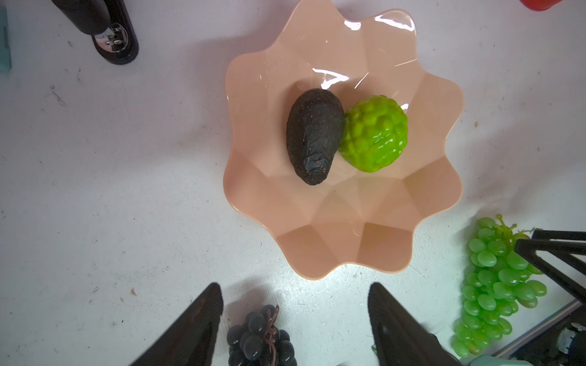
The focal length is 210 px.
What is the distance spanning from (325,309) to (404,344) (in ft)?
0.725

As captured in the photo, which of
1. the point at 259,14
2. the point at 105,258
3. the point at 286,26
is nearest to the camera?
the point at 286,26

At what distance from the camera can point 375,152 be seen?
0.198 metres

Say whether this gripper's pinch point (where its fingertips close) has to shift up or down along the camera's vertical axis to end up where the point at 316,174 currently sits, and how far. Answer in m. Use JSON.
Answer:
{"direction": "up", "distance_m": 0.056}

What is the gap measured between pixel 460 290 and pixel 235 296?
0.321 meters

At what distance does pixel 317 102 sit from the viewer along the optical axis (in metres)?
0.192

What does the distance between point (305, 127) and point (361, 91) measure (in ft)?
0.343

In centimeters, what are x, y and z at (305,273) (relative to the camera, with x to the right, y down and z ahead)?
(1.0, 7.8, 18.4)

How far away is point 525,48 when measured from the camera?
319 millimetres

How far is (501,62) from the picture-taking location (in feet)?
1.017

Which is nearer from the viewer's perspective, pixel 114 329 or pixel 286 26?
pixel 286 26

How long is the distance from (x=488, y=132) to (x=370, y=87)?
0.213 m

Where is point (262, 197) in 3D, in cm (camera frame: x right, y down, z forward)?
(-3.1, 1.5, 19.9)

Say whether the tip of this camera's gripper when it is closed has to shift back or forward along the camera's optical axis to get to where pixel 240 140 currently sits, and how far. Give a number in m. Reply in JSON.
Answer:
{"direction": "forward", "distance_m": 0.097}

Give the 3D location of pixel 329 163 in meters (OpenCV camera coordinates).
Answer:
(0.036, -0.016, 0.209)

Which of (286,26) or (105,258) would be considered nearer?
(286,26)

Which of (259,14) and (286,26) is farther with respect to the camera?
(259,14)

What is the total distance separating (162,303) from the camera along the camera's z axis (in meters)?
0.224

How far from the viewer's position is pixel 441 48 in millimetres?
289

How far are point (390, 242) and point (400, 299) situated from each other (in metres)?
0.121

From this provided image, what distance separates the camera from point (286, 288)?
25.1 centimetres

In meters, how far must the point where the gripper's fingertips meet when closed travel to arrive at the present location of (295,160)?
0.135

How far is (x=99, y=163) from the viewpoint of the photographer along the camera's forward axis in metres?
0.210

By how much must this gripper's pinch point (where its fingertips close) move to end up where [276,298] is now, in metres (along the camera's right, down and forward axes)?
(-0.021, 0.083, 0.154)

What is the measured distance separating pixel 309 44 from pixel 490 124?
0.299 meters

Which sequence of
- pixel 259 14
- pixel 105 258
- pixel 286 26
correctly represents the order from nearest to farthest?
pixel 286 26 → pixel 105 258 → pixel 259 14

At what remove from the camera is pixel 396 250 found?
0.695ft
